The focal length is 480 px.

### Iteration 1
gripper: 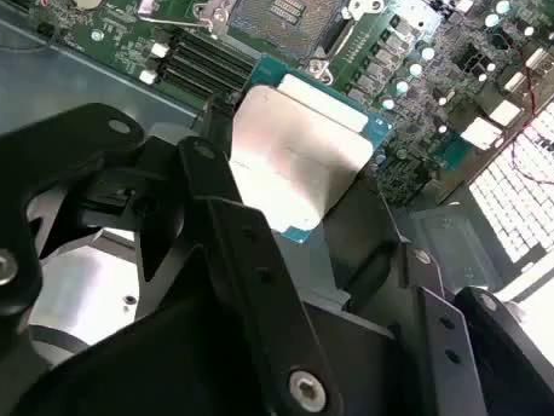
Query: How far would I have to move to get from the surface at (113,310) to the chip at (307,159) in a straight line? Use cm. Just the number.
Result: 31.2
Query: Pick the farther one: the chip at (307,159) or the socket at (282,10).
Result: socket
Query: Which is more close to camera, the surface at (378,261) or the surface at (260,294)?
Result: surface at (260,294)

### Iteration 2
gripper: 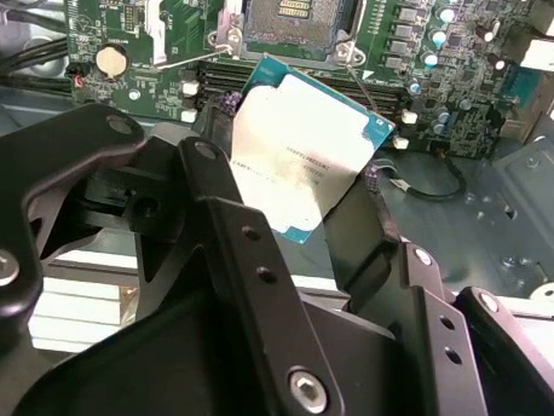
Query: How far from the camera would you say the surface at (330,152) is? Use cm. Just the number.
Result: 14.6
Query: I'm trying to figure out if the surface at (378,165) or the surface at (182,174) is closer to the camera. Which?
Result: surface at (182,174)

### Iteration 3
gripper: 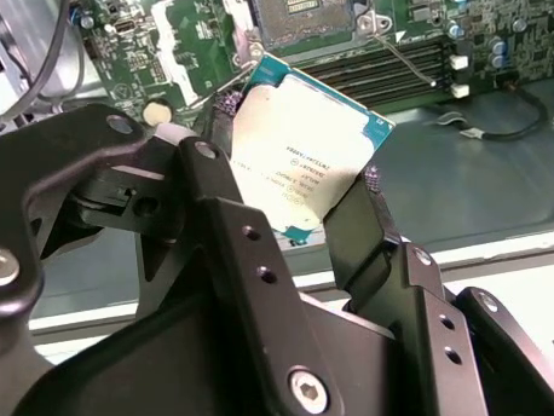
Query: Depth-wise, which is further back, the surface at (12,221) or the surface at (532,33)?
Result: surface at (532,33)
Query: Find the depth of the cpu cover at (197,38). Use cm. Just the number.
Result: 30.1
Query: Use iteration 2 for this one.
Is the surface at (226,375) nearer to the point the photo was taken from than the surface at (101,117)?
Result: Yes

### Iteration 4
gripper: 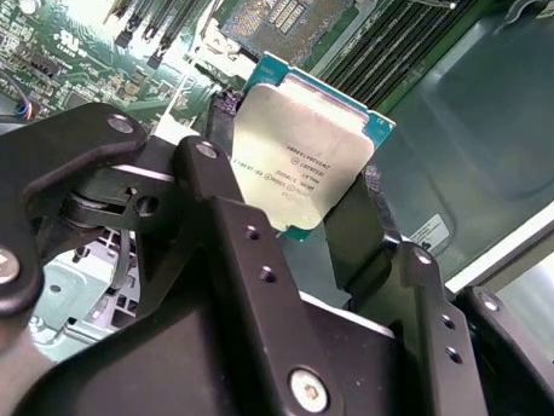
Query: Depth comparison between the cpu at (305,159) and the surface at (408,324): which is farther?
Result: cpu at (305,159)
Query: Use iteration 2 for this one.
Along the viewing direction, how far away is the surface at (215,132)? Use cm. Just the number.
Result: 13.1
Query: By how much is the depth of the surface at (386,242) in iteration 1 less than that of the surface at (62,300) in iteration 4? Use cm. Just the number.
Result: 14.8

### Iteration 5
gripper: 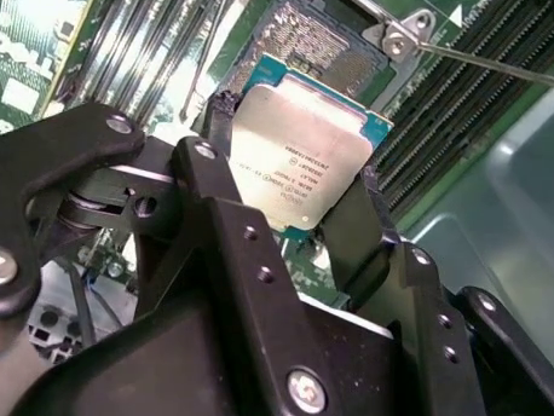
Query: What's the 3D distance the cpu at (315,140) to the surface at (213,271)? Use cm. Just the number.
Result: 7.4
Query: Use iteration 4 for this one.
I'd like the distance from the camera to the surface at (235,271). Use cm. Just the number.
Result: 7.6
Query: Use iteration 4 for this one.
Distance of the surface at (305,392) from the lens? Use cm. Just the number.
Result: 6.3
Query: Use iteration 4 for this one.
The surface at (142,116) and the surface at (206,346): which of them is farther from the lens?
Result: surface at (142,116)
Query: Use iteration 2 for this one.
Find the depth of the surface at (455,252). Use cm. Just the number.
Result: 27.3
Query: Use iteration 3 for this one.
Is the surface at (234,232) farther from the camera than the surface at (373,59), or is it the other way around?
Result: surface at (373,59)
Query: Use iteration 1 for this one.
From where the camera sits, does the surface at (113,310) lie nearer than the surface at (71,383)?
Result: No
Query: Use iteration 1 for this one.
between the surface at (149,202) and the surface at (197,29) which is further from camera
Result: surface at (197,29)
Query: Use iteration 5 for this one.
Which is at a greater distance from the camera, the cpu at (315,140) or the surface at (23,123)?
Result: surface at (23,123)
